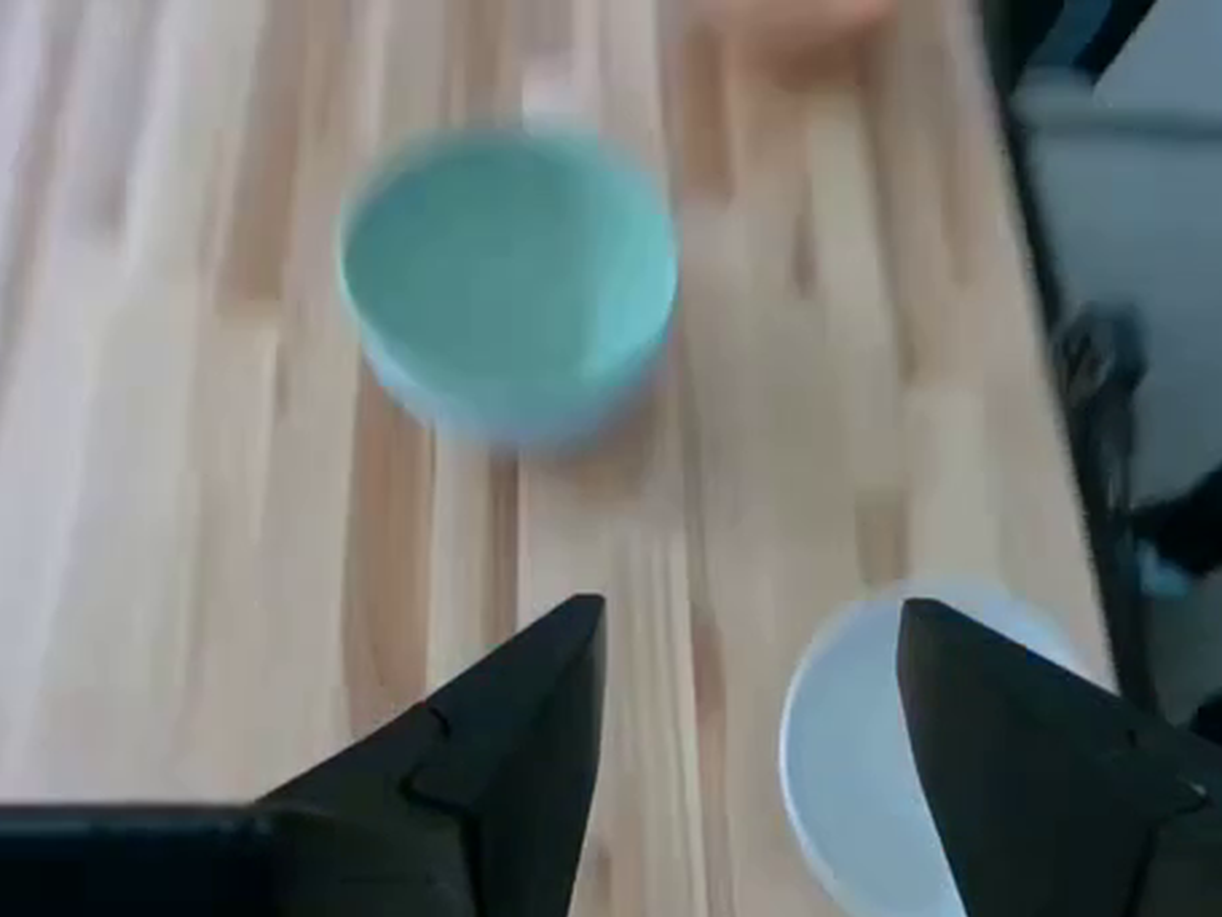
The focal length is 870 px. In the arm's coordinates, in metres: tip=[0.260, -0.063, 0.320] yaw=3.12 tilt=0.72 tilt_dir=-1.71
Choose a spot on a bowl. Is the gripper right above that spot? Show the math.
Bowl: pixel (507, 245)
Going straight down, the gripper lands at: (640, 778)
Error right in the image ≈ -0.075 m
Error up in the image ≈ 0.243 m
Image right, in the arm's axes = (cos(yaw), sin(yaw)) = (cos(3.12), sin(3.12)) = (-1.000, 0.022)
Image up, in the arm's axes = (-sin(yaw), cos(yaw)) = (-0.022, -1.000)
Move = error right · image right + error up · image up = -0.075 · (-1.000, 0.022) + 0.243 · (-0.022, -1.000) = (0.070, -0.245) m
Target = tip + move = (0.260, -0.063) + (0.070, -0.245) = (0.330, -0.308) m
Length of the move = √(0.070² + (-0.245)²) = 0.255 m
Lined up (within 0.02 m)? 0.255 ≥ 0.02, so no
